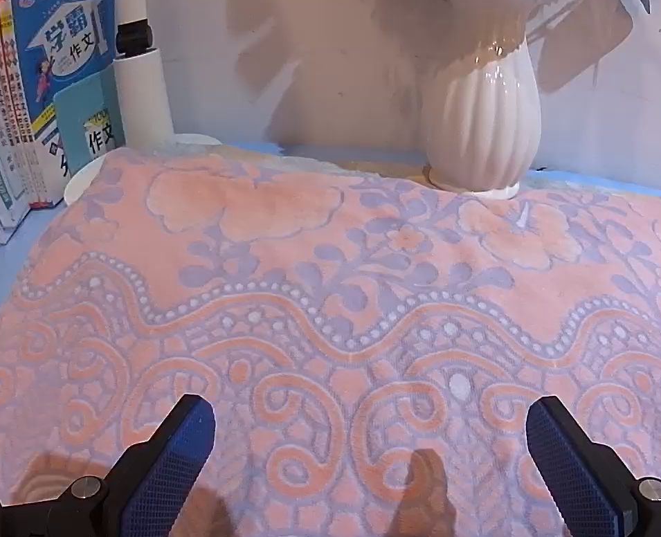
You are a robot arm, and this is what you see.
depth of the spot at pixel (556, 250)
Give it in cm. Roughly is fine.
25

Distance of the spot at pixel (96, 160) from the lens? Give it in cm. Roughly is fine.
37

Check which of the spot at pixel (576, 107) and the spot at pixel (168, 399) is farther from the camera.
spot at pixel (576, 107)

